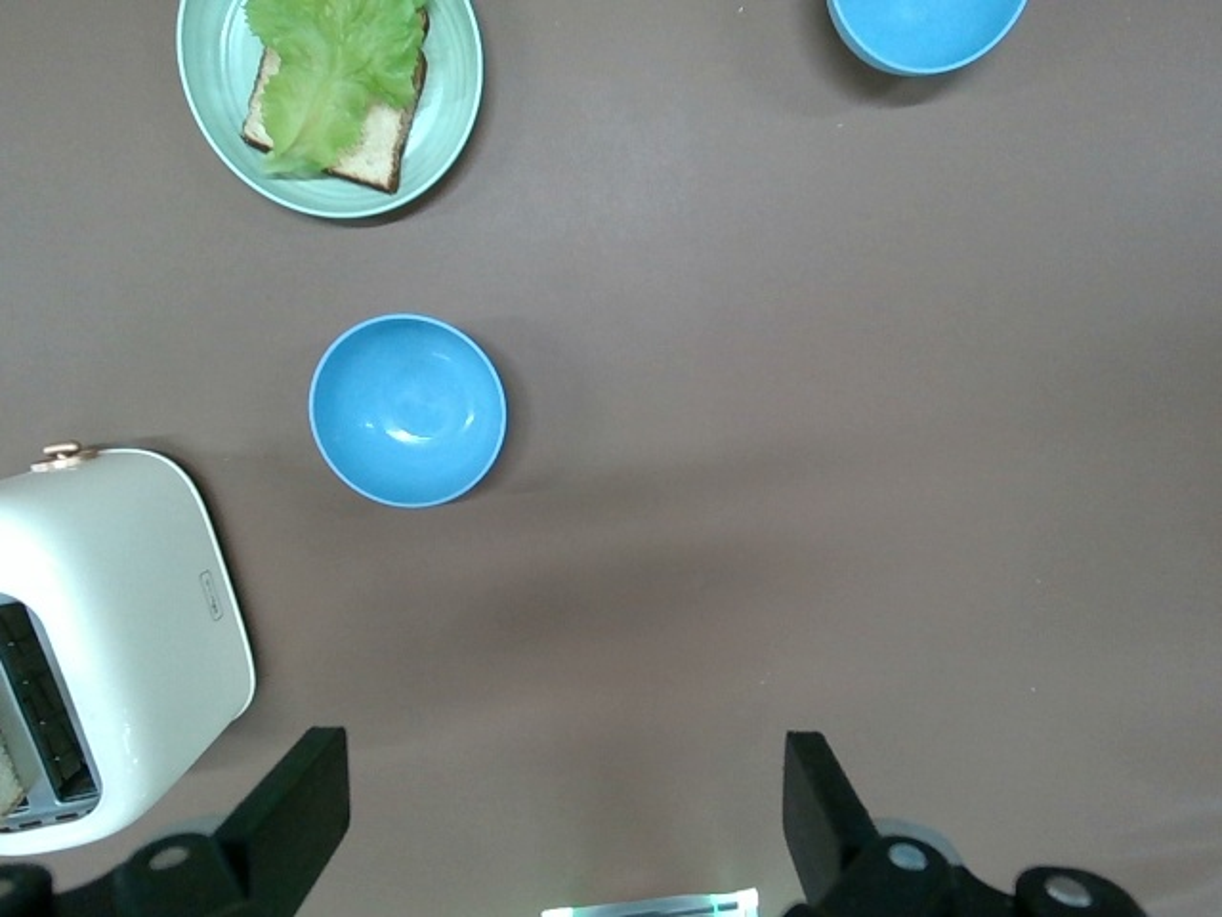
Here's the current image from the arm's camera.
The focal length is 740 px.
Would the toaster be in the half of this photo touching the neighbouring image if the neighbour went on the right?
A) yes
B) no
B) no
Suppose the toaster gets bumped rightward in the photo. Does that move it toward the centre?
A) yes
B) no
A) yes
